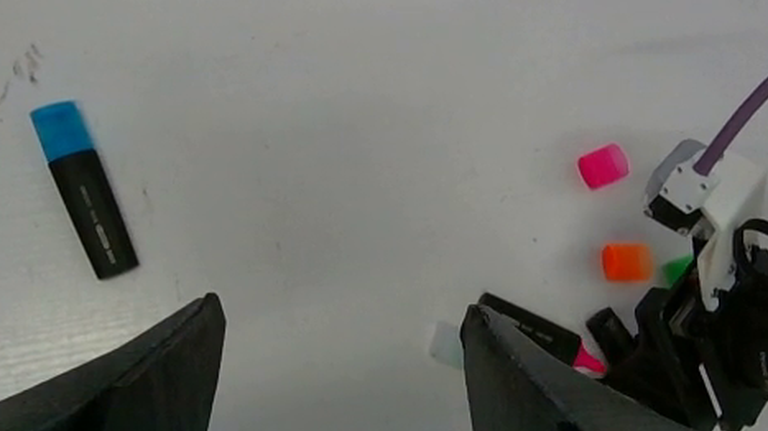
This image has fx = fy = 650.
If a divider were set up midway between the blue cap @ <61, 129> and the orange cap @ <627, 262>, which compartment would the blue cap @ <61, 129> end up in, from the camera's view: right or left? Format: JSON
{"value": "left"}
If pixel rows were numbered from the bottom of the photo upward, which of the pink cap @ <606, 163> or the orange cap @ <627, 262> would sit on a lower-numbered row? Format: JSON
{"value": "the orange cap"}
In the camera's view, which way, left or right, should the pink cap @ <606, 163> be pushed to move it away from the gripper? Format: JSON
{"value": "right"}
